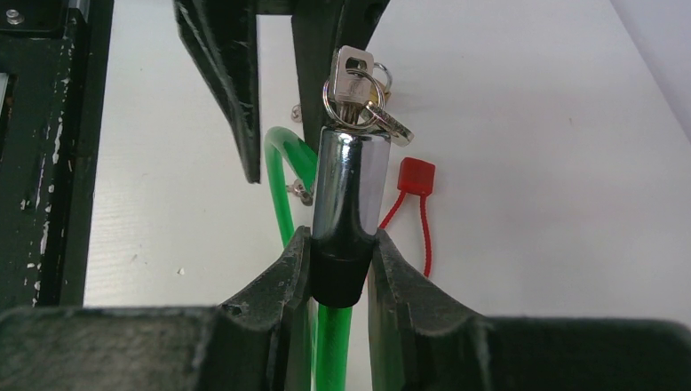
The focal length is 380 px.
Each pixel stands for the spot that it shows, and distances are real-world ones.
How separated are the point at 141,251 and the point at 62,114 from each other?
15.4 cm

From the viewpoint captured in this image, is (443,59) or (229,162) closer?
(229,162)

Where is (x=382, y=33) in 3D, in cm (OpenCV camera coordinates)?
(4.6, -20.0, 47.1)

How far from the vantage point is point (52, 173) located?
32.6cm

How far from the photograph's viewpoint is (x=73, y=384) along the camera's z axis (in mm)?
31

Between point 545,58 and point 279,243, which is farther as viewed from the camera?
point 545,58

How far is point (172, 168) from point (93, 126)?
0.283 feet

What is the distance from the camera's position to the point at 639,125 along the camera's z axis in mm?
495

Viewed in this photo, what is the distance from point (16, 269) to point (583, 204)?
537 millimetres

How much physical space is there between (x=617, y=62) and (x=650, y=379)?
2.156 feet

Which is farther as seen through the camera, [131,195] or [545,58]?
[545,58]

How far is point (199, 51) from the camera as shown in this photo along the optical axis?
0.170 m

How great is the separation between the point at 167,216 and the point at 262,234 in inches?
3.26

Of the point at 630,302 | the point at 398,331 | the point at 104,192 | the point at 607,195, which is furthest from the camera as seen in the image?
the point at 607,195

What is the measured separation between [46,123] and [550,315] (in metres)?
0.498

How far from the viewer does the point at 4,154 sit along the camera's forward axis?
0.325m

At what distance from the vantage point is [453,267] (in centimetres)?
36.4

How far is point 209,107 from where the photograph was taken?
383 millimetres

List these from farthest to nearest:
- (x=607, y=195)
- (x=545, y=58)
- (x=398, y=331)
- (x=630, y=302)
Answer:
(x=545, y=58) > (x=607, y=195) > (x=630, y=302) > (x=398, y=331)

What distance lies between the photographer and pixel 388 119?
115 mm

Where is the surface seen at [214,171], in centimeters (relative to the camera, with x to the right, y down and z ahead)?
(-12.2, -2.2, 35.7)

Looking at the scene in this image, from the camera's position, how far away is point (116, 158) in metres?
0.345

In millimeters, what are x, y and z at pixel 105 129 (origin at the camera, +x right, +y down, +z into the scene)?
(-223, -61, 353)
